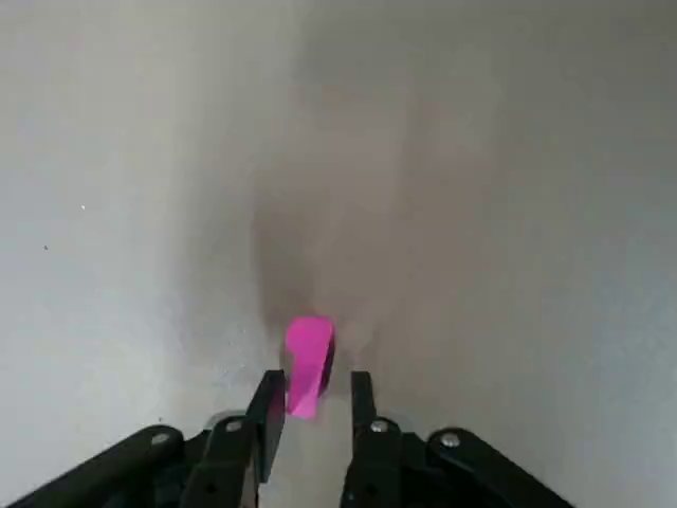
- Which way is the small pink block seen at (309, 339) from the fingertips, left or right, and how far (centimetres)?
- left 0.3 cm
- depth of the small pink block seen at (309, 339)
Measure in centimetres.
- 15.3 cm
